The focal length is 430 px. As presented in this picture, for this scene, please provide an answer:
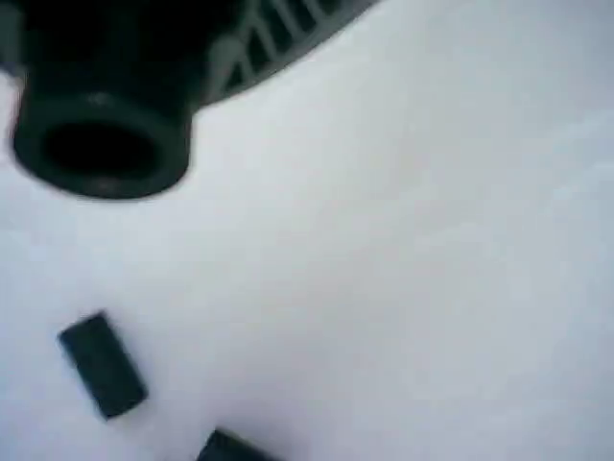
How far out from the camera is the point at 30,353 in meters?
0.275

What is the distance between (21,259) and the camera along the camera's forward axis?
0.938 ft

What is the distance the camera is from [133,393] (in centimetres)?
27.9

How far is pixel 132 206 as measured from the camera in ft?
1.026

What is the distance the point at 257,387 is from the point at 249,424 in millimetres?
24

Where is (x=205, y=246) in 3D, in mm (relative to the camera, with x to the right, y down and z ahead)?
(-82, 11, 319)

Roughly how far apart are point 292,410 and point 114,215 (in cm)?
18.7

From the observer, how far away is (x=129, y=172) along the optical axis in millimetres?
72

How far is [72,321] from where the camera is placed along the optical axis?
286mm

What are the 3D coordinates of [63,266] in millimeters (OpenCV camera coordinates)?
(-170, 24, 292)

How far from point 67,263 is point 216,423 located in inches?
5.78

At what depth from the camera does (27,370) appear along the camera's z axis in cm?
27.2

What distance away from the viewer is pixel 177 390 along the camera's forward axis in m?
0.291

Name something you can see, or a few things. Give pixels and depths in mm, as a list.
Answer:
- black sleeve (104, 366): 278 mm

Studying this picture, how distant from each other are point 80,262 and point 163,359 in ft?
0.285
